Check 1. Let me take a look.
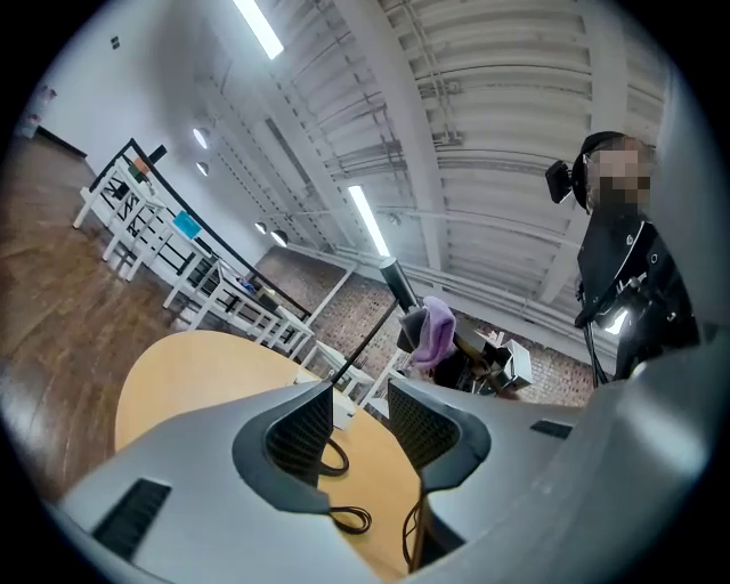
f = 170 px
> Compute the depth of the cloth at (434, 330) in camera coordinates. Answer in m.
~0.23 meters
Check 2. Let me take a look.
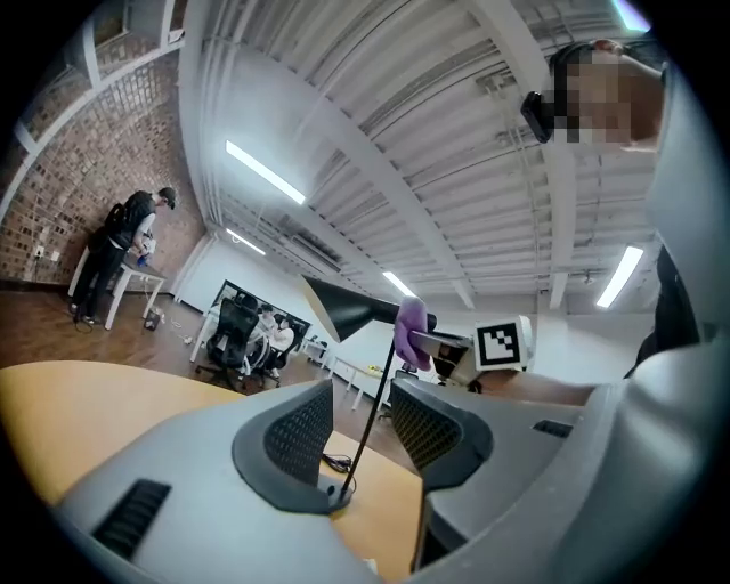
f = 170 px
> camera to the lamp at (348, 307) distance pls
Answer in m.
~0.28 meters
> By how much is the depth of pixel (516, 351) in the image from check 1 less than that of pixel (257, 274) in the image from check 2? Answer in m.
4.02 meters
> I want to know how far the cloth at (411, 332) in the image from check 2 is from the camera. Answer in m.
~0.31 meters
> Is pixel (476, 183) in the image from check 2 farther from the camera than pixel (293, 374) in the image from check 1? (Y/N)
Y
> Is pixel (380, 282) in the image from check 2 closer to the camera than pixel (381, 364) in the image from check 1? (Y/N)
N
